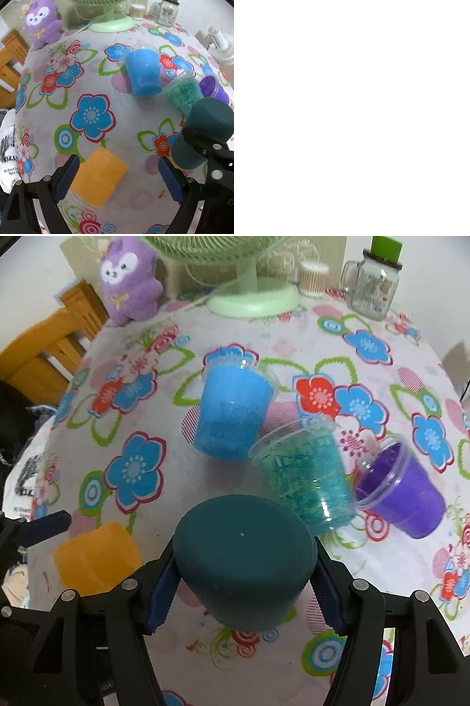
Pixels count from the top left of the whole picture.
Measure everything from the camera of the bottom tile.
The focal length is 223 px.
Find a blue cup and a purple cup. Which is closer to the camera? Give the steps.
Blue cup: at (232, 409), depth ~ 17.5 cm
Purple cup: at (402, 485), depth ~ 13.2 cm
Depths: 13.2 < 17.5
Closer to the camera: purple cup
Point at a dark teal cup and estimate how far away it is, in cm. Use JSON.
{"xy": [243, 557], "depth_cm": 8.1}
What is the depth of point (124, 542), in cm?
18.4
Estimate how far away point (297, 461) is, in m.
0.150
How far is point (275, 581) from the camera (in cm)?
7.7
